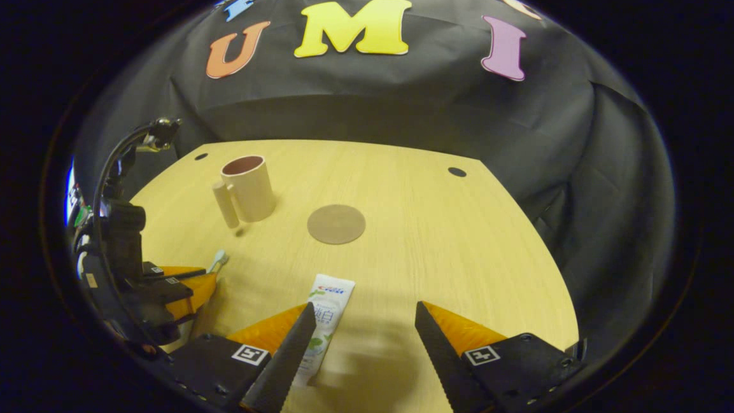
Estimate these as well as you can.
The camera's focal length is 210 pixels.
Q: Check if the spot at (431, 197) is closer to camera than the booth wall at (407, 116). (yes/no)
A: yes
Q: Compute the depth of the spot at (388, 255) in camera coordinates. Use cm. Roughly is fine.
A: 28 cm
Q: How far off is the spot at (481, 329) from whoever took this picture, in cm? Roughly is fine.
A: 9 cm
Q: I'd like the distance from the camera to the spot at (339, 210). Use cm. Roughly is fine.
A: 36 cm
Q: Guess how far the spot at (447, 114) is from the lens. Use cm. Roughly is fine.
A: 54 cm
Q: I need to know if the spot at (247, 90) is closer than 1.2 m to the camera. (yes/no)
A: yes
